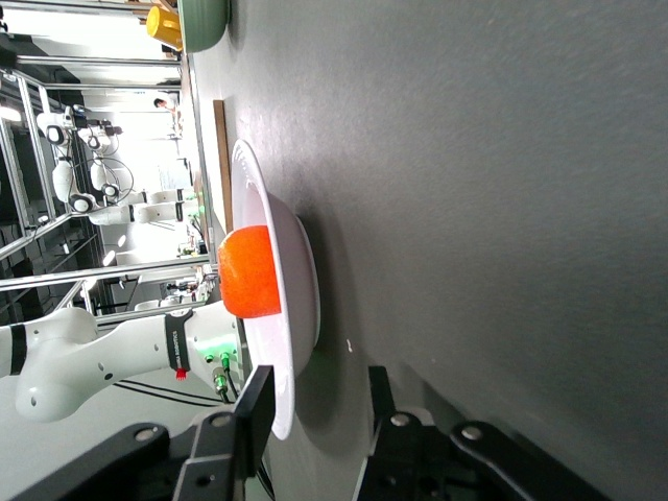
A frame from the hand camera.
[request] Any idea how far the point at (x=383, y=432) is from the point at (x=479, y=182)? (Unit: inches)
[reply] 2.9 inches.
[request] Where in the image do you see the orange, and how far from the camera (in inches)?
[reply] (x=252, y=273), 10.2 inches
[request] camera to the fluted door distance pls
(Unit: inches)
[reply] Not visible.
